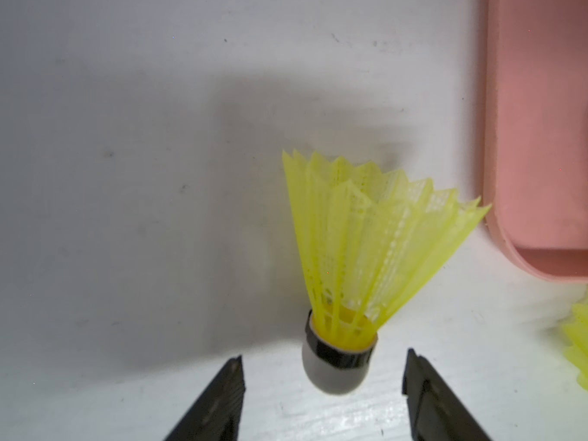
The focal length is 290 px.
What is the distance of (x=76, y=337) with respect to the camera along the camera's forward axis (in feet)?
0.38

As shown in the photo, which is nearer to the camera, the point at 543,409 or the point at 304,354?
the point at 304,354

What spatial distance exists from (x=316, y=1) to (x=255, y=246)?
0.09 metres

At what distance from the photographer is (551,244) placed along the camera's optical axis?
0.396 ft

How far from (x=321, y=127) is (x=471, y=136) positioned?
66 millimetres

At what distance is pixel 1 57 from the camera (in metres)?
0.11

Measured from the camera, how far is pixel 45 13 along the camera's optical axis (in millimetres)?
108

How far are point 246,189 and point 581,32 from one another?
0.550 ft

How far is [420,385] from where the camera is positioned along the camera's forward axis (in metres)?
0.09

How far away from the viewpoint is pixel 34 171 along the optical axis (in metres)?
0.11

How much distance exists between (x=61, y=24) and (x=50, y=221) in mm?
64

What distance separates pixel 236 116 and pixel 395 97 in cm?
6.5

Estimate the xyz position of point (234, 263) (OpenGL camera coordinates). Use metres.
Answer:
(-0.022, -0.015, -0.117)

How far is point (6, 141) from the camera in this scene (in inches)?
4.30

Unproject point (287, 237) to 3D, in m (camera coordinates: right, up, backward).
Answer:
(-0.002, -0.006, -0.117)

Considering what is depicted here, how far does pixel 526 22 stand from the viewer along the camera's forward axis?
0.11 meters

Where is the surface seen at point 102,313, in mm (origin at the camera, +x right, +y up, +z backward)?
(-67, -31, -114)

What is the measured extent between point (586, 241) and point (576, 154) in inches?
1.53

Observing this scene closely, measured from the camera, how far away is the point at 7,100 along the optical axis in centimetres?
10.9
